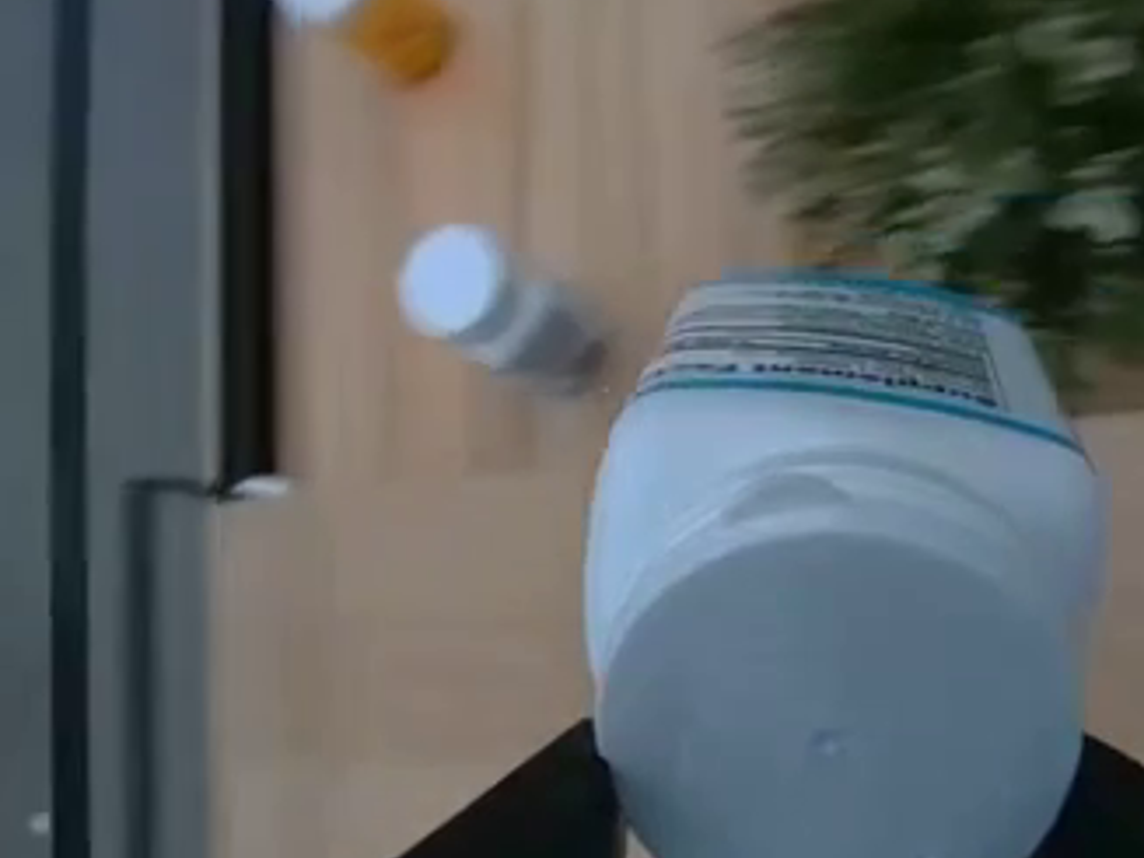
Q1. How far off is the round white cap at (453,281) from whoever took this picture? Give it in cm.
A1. 40.0 centimetres.

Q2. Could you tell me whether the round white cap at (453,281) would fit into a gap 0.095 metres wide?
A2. Yes.

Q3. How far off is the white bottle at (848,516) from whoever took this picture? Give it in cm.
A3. 9.1 centimetres.

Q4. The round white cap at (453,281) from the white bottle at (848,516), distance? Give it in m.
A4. 0.342 metres.

